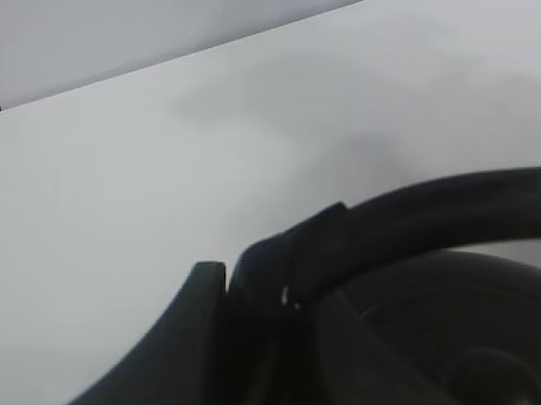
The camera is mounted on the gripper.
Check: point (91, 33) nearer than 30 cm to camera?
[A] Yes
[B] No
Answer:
[B]
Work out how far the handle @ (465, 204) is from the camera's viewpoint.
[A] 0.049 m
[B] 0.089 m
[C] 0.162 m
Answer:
[B]
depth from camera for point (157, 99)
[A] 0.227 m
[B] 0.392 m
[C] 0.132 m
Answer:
[B]
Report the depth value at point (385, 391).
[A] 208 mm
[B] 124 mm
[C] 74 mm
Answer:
[C]
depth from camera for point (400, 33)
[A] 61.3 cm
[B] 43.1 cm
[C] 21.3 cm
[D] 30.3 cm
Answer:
[B]
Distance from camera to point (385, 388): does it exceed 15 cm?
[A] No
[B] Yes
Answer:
[A]
